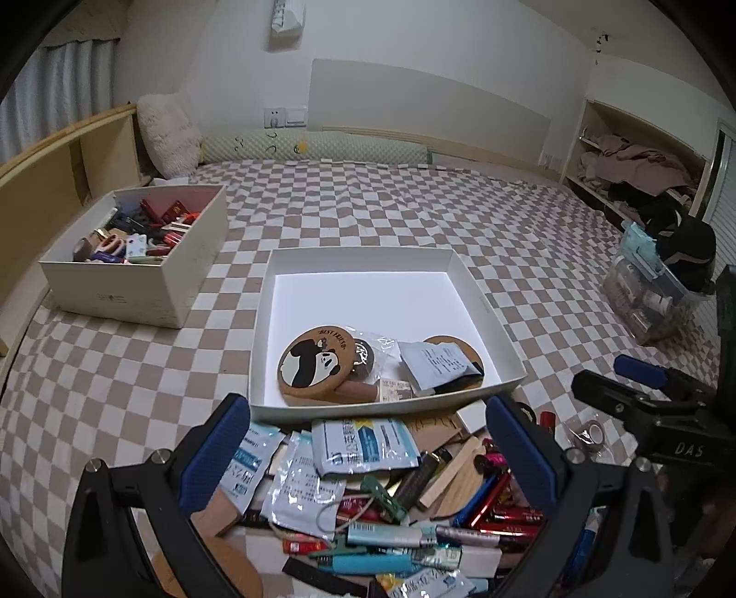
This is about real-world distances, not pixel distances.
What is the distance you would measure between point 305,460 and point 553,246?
0.80 metres

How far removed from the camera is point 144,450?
0.690ft

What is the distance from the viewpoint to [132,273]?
0.27m

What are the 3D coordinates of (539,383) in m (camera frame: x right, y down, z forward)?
(0.251, 0.099, 0.344)

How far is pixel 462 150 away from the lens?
1.08 meters

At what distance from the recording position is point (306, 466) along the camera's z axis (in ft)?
0.76

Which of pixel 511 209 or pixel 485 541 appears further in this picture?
pixel 511 209

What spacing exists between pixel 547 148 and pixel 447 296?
1.34 metres

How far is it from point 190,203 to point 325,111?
747 millimetres

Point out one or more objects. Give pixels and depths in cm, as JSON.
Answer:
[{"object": "checkered bed cover", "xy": [414, 202], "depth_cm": 71.6}, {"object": "blue-printed packet", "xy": [363, 444], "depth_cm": 24.2}, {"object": "shallow white tray", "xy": [501, 349], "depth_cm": 35.0}, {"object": "panda coaster", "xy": [313, 363], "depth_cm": 30.1}]

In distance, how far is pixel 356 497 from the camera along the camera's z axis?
216mm

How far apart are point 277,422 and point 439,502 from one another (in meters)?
0.18

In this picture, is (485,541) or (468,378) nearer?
(485,541)

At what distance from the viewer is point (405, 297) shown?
445 mm

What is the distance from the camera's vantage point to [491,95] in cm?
87.9

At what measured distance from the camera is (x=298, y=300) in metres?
0.41

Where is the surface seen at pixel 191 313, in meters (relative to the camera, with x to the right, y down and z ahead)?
(-0.264, -0.003, 0.371)

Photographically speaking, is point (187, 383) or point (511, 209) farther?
point (511, 209)
